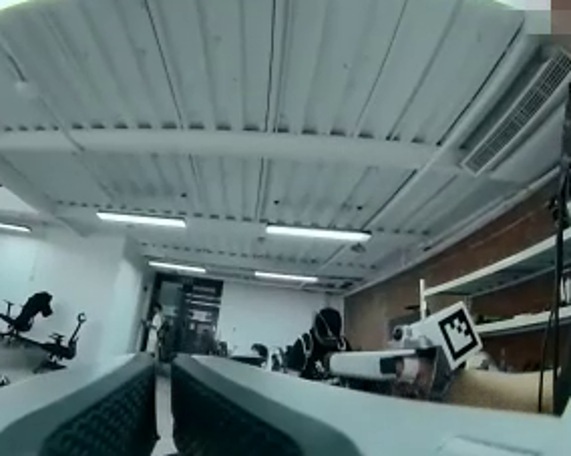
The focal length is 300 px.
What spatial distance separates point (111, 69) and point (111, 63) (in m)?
0.059

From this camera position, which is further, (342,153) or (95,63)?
(342,153)

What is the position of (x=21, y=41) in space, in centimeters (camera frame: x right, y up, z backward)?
(-177.7, 138.4, -135.9)

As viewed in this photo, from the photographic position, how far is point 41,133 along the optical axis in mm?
2313

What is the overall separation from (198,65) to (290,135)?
1019mm

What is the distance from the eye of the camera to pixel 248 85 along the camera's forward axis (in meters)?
2.082

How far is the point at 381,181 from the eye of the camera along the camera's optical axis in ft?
11.106

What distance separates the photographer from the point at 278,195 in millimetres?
3758

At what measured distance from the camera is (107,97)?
205.1cm

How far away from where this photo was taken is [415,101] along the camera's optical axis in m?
2.252

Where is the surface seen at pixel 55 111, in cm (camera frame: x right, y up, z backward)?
(-205.8, 110.6, -211.7)

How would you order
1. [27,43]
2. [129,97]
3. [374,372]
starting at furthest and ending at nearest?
[129,97], [27,43], [374,372]

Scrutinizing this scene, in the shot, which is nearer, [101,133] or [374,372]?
[374,372]

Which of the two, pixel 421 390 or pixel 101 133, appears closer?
pixel 421 390

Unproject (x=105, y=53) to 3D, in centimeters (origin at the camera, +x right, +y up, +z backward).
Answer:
(-116.2, 124.2, -163.6)

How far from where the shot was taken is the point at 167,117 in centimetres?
235.0

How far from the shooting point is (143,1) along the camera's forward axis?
134.0cm

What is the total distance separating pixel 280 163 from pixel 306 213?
49.19 inches

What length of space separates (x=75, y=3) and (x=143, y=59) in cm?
60.5

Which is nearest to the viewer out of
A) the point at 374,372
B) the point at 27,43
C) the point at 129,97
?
the point at 374,372

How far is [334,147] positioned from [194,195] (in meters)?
2.000

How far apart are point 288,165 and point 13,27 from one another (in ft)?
8.896

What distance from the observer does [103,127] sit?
7.911ft
